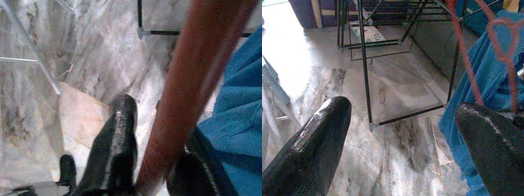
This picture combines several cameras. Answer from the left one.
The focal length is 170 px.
Given 0.4 m, is the point at column 22, row 130 nearer the camera than that? Answer yes or no.
no

is the point at column 160, row 83 closer than 1.7 m to the camera
Answer yes or no.
yes

Now find how far the point at column 41, row 46 is from the point at column 7, row 106. I need it in m.
0.337 m

